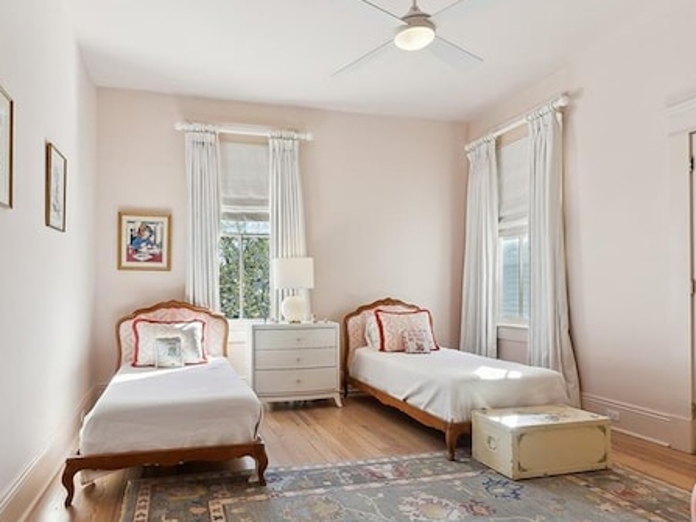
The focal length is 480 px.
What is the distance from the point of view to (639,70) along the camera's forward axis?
3942 millimetres

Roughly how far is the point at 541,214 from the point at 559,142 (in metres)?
0.65

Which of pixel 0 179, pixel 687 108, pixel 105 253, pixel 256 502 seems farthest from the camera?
pixel 105 253

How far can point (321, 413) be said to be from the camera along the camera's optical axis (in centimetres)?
443

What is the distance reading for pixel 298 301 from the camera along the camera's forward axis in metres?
4.76

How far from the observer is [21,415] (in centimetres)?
224

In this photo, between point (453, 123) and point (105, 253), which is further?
point (453, 123)

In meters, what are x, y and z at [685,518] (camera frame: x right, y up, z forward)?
(1.65, -1.27, 2.50)

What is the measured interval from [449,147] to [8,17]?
15.3 feet

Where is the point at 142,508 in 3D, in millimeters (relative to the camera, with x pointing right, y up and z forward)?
(-1063, -1281, 2315)

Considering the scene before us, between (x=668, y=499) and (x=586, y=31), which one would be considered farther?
(x=586, y=31)

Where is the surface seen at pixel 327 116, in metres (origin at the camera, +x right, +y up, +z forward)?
(-0.25, 1.61, 5.41)

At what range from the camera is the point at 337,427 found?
3.97 meters

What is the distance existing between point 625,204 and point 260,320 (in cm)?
341

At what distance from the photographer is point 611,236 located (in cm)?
415

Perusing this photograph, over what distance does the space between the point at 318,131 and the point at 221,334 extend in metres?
2.45

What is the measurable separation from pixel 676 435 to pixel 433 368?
170 cm

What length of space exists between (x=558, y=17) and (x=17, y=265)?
399 cm

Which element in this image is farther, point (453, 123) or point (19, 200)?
point (453, 123)

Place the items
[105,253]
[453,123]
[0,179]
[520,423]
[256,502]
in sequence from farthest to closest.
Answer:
[453,123] → [105,253] → [520,423] → [256,502] → [0,179]

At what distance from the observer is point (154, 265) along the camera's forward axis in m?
4.67

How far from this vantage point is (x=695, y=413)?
11.6 feet

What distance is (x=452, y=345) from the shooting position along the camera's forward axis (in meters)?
5.73
